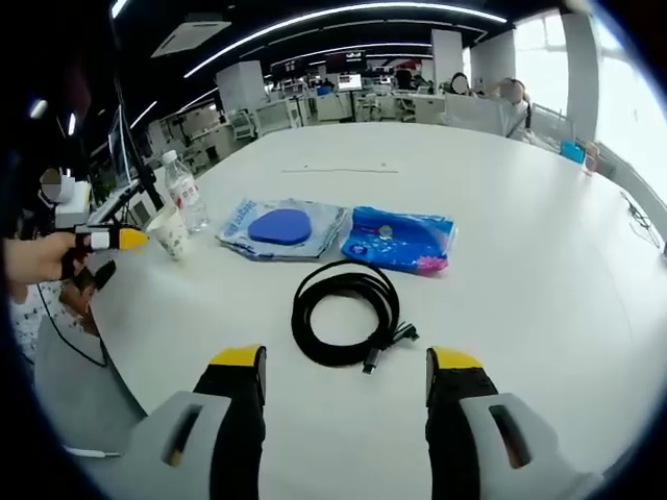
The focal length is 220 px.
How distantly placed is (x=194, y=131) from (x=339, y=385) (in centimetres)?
566.4

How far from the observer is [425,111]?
7.560ft

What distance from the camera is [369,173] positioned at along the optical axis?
0.453 metres

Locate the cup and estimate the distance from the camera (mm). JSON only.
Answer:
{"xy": [169, 231], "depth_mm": 287}

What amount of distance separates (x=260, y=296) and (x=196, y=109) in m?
5.851

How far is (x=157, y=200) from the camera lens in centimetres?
56.4

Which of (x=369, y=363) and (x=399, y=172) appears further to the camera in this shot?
(x=399, y=172)

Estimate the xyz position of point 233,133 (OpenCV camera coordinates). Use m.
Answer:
(-2.019, -2.216, 3.263)

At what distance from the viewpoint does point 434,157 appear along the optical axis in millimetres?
497

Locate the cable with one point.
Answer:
(346, 310)

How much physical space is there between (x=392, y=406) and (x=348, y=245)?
19.3cm

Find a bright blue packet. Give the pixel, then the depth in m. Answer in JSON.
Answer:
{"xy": [401, 240], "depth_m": 0.272}

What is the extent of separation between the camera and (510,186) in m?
0.368

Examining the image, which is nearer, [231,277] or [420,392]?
[420,392]

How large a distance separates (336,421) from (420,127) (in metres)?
0.965

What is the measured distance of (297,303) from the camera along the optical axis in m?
0.224

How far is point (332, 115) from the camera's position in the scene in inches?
154.54

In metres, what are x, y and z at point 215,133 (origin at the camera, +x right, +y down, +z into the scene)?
(-2.504, -2.344, 3.296)

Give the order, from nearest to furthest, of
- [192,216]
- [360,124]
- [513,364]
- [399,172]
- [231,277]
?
[513,364], [231,277], [192,216], [399,172], [360,124]

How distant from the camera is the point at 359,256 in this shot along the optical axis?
0.265 metres

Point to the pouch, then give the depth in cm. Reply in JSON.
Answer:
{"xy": [318, 224], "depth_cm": 31.9}
